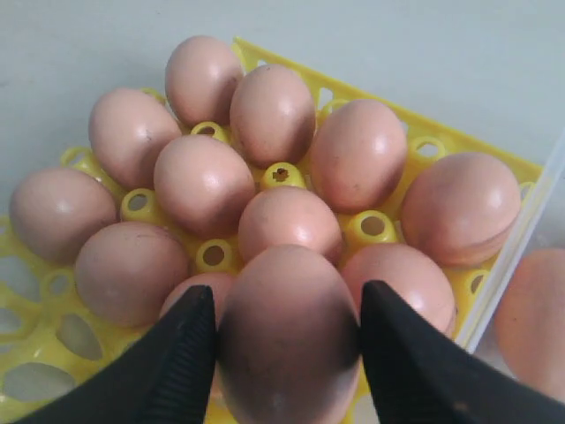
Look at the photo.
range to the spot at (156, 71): 31 cm
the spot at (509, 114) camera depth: 26 cm
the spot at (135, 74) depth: 31 cm
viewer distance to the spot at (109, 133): 19 cm
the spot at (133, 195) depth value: 19 cm
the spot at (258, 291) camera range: 11 cm
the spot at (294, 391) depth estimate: 9 cm
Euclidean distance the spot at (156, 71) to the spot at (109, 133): 14 cm
